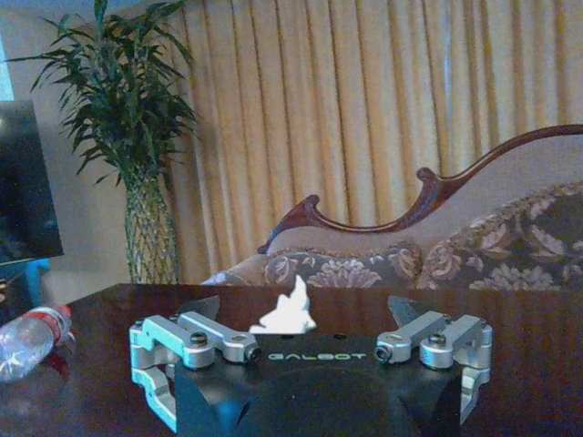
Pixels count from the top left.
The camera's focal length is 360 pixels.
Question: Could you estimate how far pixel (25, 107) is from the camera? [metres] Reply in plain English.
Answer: The image puts pixel (25, 107) at a depth of 2.10 m.

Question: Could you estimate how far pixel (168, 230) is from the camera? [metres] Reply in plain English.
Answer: The image puts pixel (168, 230) at a depth of 2.23 m.

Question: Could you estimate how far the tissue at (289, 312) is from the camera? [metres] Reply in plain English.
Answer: The image puts the tissue at (289, 312) at a depth of 0.46 m.

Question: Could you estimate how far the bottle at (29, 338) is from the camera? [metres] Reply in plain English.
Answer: The image puts the bottle at (29, 338) at a depth of 0.44 m.

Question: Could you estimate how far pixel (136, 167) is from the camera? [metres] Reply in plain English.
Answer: The image puts pixel (136, 167) at a depth of 2.07 m.

